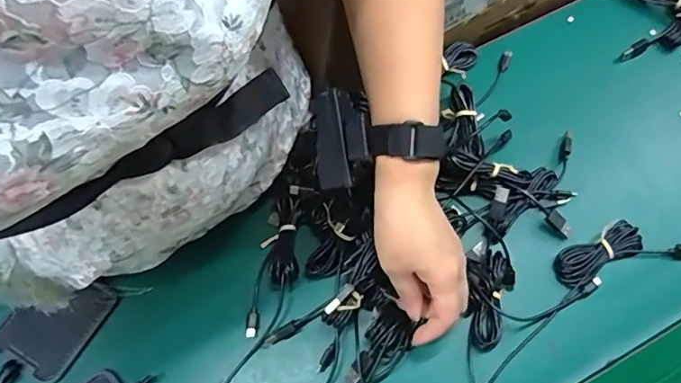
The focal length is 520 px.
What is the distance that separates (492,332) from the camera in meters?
0.445

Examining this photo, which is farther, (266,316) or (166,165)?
(266,316)

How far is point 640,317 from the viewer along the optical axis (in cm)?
45.3

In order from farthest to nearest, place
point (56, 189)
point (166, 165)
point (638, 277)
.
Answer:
point (638, 277), point (166, 165), point (56, 189)

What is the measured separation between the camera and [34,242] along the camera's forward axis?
1.204ft

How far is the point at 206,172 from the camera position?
374 millimetres

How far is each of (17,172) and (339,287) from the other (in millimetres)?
318

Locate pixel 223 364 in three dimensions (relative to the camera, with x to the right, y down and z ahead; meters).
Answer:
(-0.105, 0.160, 0.481)

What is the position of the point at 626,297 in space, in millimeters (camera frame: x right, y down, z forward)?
(273, 101, 464)

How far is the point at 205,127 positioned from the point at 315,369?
237 millimetres

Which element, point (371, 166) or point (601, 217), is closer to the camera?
point (371, 166)

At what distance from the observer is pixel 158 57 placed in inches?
8.84

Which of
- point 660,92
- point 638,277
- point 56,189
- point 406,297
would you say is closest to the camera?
point 56,189

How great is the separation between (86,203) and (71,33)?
6.89 inches

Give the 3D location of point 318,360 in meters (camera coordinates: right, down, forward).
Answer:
(-0.019, 0.154, 0.466)

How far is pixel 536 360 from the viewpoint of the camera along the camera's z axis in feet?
1.465

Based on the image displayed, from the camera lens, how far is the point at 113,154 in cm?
24.6

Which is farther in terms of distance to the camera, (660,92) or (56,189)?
(660,92)

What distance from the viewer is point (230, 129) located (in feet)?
1.217

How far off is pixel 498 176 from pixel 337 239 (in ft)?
0.544

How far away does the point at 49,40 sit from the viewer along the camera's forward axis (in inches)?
7.77

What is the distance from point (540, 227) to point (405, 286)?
7.42 inches

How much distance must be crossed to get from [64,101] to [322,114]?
18.3cm
